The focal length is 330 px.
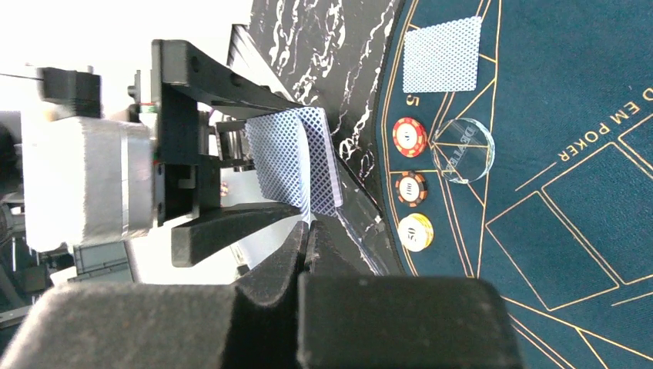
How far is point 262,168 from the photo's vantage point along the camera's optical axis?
254 mm

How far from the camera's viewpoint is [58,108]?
0.106 m

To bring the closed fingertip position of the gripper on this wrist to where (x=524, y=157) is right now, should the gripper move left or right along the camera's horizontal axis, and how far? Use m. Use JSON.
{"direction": "right", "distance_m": 0.175}

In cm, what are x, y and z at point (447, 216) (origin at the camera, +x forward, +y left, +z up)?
(35.4, -12.8, -3.0)

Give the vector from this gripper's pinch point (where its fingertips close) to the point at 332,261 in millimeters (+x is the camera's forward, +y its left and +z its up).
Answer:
(-55, -9, -3)

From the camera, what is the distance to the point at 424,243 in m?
0.371

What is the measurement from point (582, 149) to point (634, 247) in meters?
0.077

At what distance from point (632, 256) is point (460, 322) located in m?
0.289

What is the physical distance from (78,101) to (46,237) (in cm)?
4.6

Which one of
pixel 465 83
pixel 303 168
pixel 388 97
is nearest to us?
pixel 303 168

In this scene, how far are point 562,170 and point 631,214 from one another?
5.2 centimetres

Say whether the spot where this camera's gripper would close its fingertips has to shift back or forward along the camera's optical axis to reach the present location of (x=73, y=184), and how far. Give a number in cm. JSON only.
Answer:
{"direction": "back", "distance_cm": 4.6}

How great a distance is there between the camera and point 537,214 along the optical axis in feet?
0.919

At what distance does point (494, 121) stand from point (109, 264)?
8.272ft

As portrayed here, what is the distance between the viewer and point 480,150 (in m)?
0.308

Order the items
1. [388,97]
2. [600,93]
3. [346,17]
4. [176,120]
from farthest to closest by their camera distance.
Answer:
[346,17] > [388,97] > [600,93] > [176,120]

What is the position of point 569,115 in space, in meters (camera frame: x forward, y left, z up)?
(0.249, -0.183, 0.054)

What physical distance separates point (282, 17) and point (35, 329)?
0.608 meters

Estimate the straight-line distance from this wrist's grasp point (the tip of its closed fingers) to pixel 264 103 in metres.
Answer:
0.100

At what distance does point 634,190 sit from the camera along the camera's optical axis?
0.743 ft

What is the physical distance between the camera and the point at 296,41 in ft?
1.756

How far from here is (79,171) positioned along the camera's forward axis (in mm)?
103

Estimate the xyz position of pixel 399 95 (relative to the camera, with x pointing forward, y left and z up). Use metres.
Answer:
(0.378, -0.082, 0.105)

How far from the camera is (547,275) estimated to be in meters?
0.282

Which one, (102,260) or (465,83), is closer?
(465,83)

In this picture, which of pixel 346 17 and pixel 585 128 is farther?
pixel 346 17
